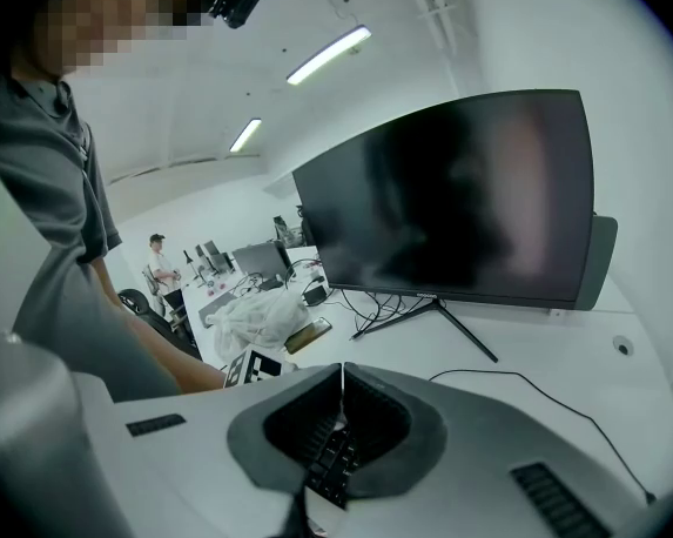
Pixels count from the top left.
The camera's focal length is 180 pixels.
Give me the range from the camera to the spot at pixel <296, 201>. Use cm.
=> 414.1 centimeters.
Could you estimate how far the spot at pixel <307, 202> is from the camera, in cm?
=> 46.1 centimeters.
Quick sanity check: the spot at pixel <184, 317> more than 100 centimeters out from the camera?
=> Yes.
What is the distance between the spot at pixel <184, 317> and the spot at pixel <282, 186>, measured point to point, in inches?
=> 144.4 inches.
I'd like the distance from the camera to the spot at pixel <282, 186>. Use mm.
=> 4086 millimeters.
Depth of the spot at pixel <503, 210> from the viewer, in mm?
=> 205 millimeters.
